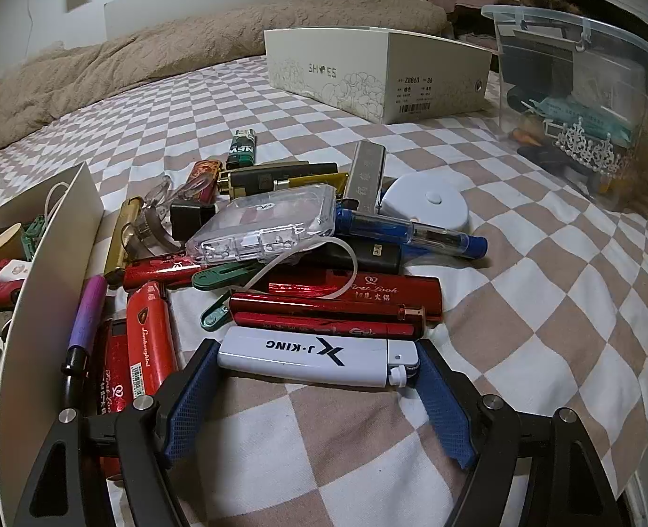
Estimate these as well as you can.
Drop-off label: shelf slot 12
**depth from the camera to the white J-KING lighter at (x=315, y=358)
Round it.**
10cm

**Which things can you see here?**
I can see a white lighter, several red items, a purple-capped pen, a blue-and-clear item, a small clear case, a white round item, white boxes, a clear plastic bin and a checkered cloth.

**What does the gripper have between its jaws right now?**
A white J-KING lighter is between the gripper's blue pads.

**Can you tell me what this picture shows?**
A black gripper with blue pads is at a pile of small items on a checkered cloth, with boxes and a clear plastic bin around it.

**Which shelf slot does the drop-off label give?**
The label gives shelf slot 12.

